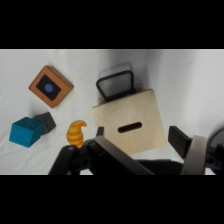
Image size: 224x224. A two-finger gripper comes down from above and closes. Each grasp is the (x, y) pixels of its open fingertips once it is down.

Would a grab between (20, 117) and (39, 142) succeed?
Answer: Yes

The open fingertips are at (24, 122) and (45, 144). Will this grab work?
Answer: No

